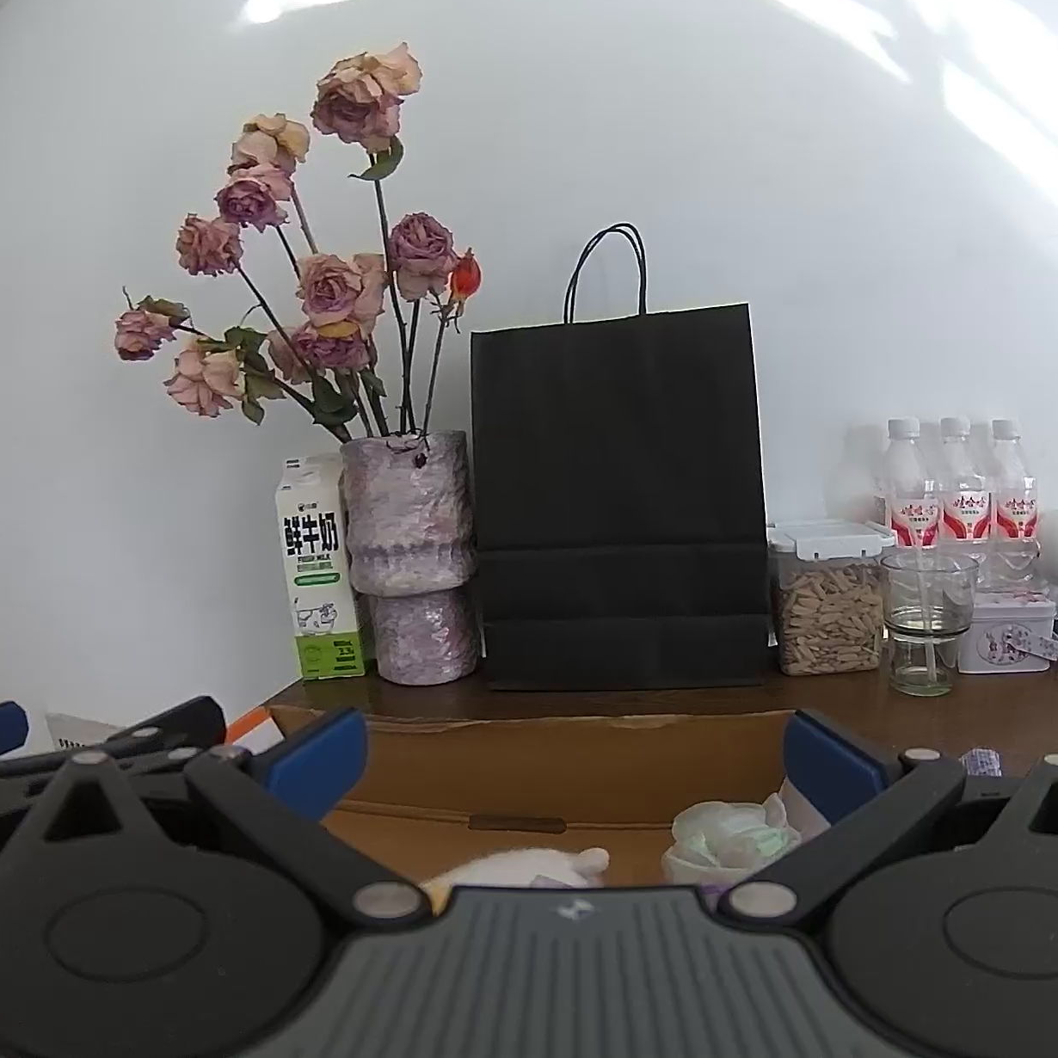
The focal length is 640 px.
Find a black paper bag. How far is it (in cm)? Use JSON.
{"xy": [621, 519], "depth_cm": 54.6}
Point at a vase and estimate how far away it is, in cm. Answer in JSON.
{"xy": [426, 636], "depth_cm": 60.3}
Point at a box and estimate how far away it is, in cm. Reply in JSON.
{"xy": [1008, 629], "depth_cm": 47.4}
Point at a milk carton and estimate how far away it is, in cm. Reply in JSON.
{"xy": [306, 496], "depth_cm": 60.9}
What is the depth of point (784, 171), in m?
0.558
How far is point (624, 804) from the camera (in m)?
0.341
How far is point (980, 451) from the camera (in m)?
0.555
